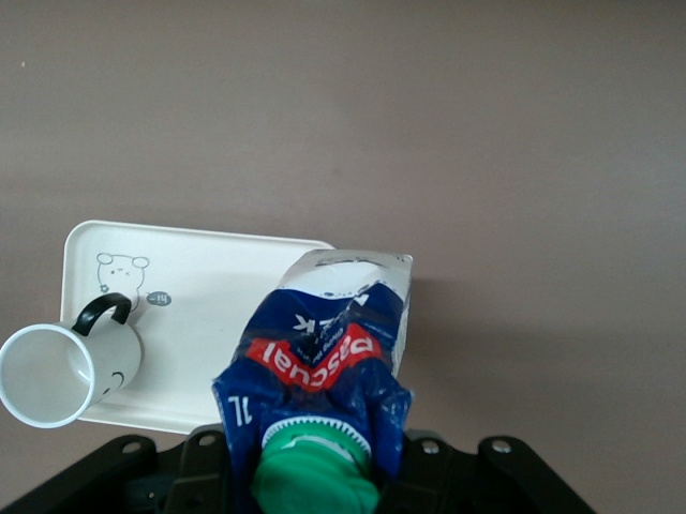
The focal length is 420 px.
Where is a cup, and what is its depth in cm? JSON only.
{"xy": [60, 366], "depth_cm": 43.0}
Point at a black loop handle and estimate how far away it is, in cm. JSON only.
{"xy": [110, 300], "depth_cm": 40.1}
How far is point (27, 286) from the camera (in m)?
0.46
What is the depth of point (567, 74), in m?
0.41
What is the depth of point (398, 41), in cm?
42.3
